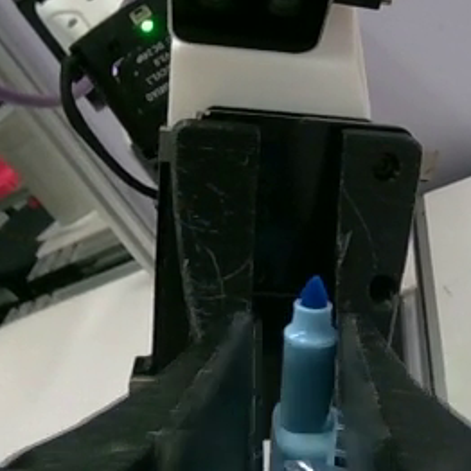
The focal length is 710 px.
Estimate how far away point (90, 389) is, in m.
0.74
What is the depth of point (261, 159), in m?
0.19
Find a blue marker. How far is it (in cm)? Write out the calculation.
Location: (302, 434)
Edge pixels: (270, 451), (332, 455)
Apparent size = √((332 - 270)² + (455 - 451)²) = 62 px
Physical size ≈ 1.3 cm
Distance from the camera = focal length · physical size / apparent size = 710 · 1.3 / 62 = 14.9 cm
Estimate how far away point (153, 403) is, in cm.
9.5
